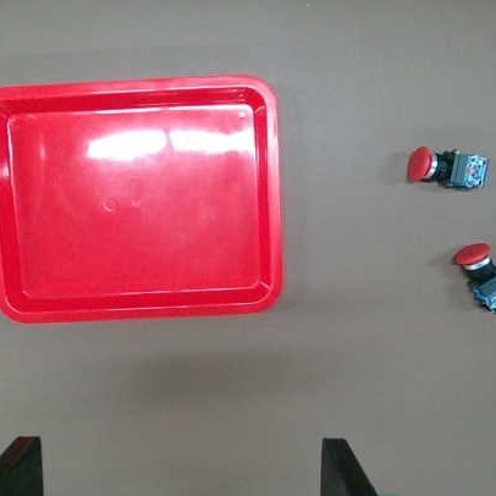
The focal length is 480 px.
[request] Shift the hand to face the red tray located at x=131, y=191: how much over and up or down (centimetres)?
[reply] Left by 8.5 cm / up by 11.8 cm
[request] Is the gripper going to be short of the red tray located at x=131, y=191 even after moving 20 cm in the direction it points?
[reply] Yep
